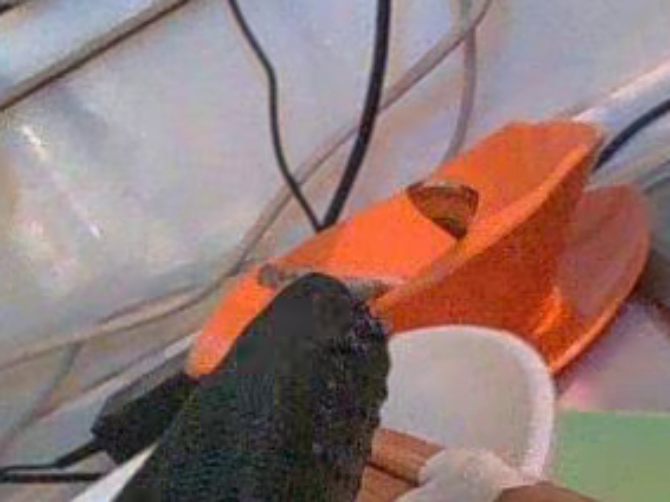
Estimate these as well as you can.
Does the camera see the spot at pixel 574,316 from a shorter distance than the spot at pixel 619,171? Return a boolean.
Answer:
true
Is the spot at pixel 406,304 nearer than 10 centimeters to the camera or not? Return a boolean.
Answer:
false
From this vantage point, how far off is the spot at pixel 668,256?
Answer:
I'd say 37.0 centimeters.
